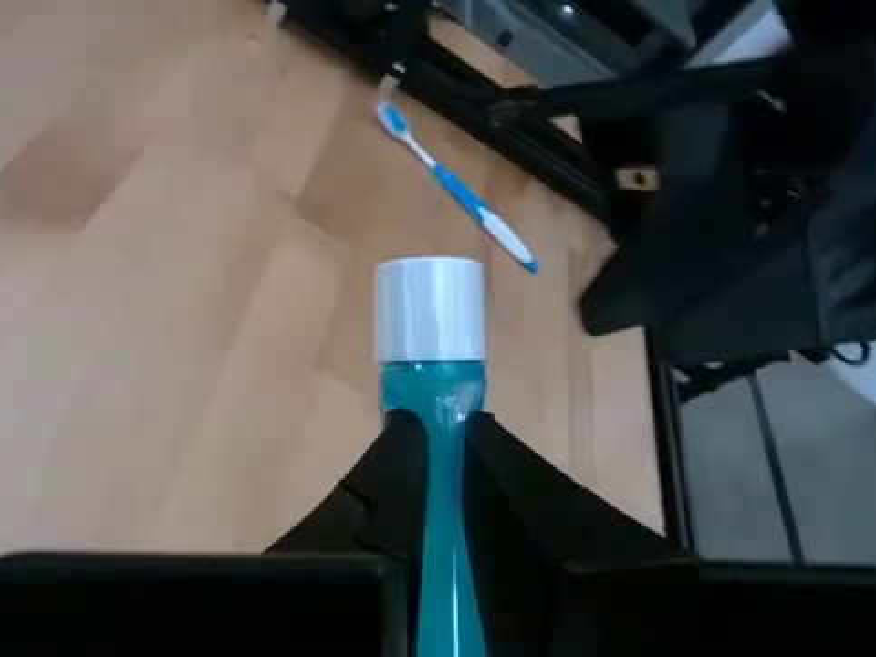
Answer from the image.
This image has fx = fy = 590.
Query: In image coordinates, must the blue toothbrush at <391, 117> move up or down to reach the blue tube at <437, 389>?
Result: down
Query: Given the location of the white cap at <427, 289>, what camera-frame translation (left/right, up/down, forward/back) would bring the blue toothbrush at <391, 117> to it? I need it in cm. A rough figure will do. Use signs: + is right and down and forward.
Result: 0, 17, -37
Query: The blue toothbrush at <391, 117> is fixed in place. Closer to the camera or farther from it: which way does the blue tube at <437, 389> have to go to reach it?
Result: farther
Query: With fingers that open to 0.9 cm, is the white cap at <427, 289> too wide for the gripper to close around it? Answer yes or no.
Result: yes
